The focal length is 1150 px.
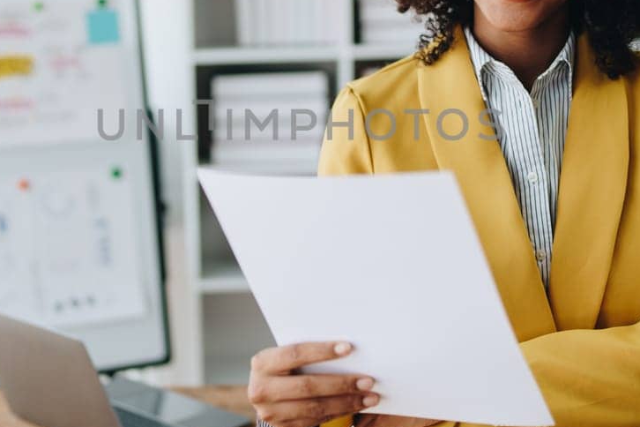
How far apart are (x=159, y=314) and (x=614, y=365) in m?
1.52

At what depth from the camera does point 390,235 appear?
37.1 inches

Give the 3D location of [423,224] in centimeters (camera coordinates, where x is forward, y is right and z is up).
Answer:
(92, 8, -1)

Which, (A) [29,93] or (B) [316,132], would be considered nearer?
(A) [29,93]

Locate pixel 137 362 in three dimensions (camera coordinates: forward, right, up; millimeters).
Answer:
(2446, -384, -311)

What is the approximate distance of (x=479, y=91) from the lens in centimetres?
116

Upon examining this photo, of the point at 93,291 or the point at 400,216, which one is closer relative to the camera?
the point at 400,216

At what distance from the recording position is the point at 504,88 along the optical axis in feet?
3.87

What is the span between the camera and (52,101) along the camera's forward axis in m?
2.38

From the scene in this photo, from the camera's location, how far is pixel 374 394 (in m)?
1.09

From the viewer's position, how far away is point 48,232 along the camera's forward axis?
2.38 meters

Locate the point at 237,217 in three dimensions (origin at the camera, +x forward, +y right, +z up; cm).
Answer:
(102, -7, 0)

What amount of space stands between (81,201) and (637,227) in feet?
4.92

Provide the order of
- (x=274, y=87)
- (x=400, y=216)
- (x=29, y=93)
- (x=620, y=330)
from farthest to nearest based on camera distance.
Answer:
(x=274, y=87), (x=29, y=93), (x=620, y=330), (x=400, y=216)

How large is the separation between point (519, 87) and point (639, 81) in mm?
126

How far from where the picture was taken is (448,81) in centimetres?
117

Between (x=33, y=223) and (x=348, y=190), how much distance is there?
1572 millimetres

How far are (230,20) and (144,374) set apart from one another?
1.08m

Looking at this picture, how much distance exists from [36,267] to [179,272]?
1123 millimetres

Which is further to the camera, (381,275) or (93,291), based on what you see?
(93,291)

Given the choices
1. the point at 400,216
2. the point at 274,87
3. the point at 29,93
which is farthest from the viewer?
the point at 274,87

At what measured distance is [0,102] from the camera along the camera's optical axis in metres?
2.35

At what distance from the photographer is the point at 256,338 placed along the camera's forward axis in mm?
3598
